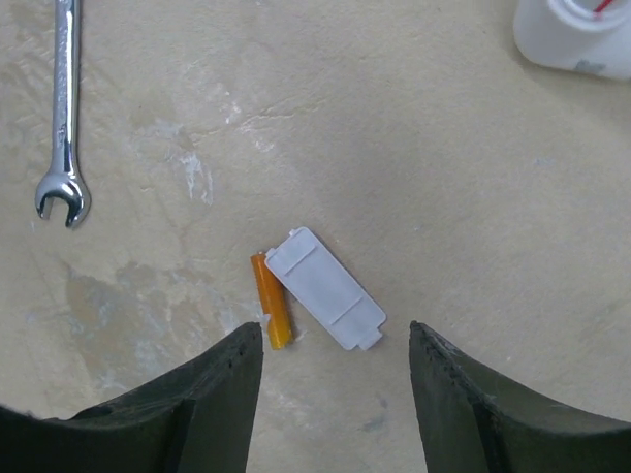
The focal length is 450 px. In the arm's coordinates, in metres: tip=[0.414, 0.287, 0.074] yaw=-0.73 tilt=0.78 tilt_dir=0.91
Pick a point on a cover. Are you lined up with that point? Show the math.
Cover: pixel (325, 287)
Where the gripper would land, going straight down: (343, 308)
Offset right in the image ≈ -0.008 m
Offset up in the image ≈ 0.010 m
Image right, in the arm's axes = (cos(yaw), sin(yaw)) = (cos(-0.73), sin(-0.73)) = (0.745, -0.667)
Image up, in the arm's axes = (-sin(yaw), cos(yaw)) = (0.667, 0.745)
Move = offset right × image right + offset up × image up = -0.008 × (0.745, -0.667) + 0.010 × (0.667, 0.745) = (0.001, 0.013) m
Target = tip + move = (0.414, 0.287) + (0.001, 0.013) = (0.415, 0.300) m
Distance to move = √(0.001² + 0.013²) = 0.013 m
Lined up (within 0.02 m)? 0.013 < 0.02, so yes
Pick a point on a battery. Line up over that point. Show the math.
Battery: pixel (272, 301)
Where the gripper would land, going straight down: (343, 308)
Offset right in the image ≈ -0.032 m
Offset up in the image ≈ 0.004 m
Image right, in the arm's axes = (cos(yaw), sin(yaw)) = (cos(-0.73), sin(-0.73)) = (0.745, -0.667)
Image up, in the arm's axes = (-sin(yaw), cos(yaw)) = (0.667, 0.745)
Move = offset right × image right + offset up × image up = -0.032 × (0.745, -0.667) + 0.004 × (0.667, 0.745) = (-0.021, 0.024) m
Target = tip + move = (0.414, 0.287) + (-0.021, 0.024) = (0.393, 0.311) m
Distance to move = √((-0.021)² + 0.024²) = 0.032 m
Lined up to begin with (within 0.02 m)? 0.032 ≥ 0.02, so no
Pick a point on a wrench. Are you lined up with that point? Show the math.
Wrench: pixel (66, 114)
Where the gripper would land, going straight down: (343, 308)
Offset right in the image ≈ -0.126 m
Offset up in the image ≈ 0.088 m
Image right, in the arm's axes = (cos(yaw), sin(yaw)) = (cos(-0.73), sin(-0.73)) = (0.745, -0.667)
Image up, in the arm's axes = (-sin(yaw), cos(yaw)) = (0.667, 0.745)
Move = offset right × image right + offset up × image up = -0.126 × (0.745, -0.667) + 0.088 × (0.667, 0.745) = (-0.035, 0.150) m
Target = tip + move = (0.414, 0.287) + (-0.035, 0.150) = (0.379, 0.437) m
Distance to move = √((-0.035)² + 0.150²) = 0.154 m
Lined up (within 0.02 m)? 0.154 ≥ 0.02, so no
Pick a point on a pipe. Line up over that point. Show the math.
Pipe: pixel (618, 31)
Where the gripper would land, going straight down: (343, 308)
Offset right in the image ≈ 0.097 m
Offset up in the image ≈ 0.103 m
Image right, in the arm's axes = (cos(yaw), sin(yaw)) = (cos(-0.73), sin(-0.73)) = (0.745, -0.667)
Image up, in the arm's axes = (-sin(yaw), cos(yaw)) = (0.667, 0.745)
Move = offset right × image right + offset up × image up = 0.097 × (0.745, -0.667) + 0.103 × (0.667, 0.745) = (0.141, 0.012) m
Target = tip + move = (0.414, 0.287) + (0.141, 0.012) = (0.555, 0.299) m
Distance to move = √(0.141² + 0.012²) = 0.142 m
Lined up to begin with (within 0.02 m)? 0.142 ≥ 0.02, so no
